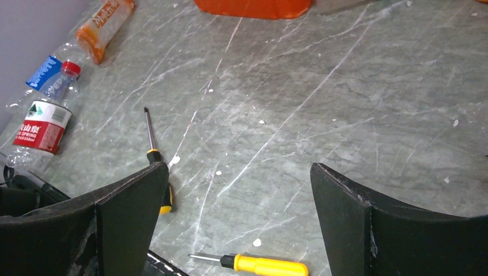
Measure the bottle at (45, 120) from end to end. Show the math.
Actual size ~ 22.7 cm
Endpoints: (24, 168), (72, 63)
Size in pixels = sqrt((72 - 24)**2 + (168 - 63)**2) = 115 px
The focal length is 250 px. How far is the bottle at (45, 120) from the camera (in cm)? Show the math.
Depth = focal length * actual size / size in pixels = 250 * 22.7 / 115 = 49.3 cm
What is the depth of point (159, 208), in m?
0.139
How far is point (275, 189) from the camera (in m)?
0.317
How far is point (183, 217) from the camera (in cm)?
34.7
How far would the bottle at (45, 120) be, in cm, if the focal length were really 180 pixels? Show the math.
Depth = focal length * actual size / size in pixels = 180 * 22.7 / 115 = 35.5 cm
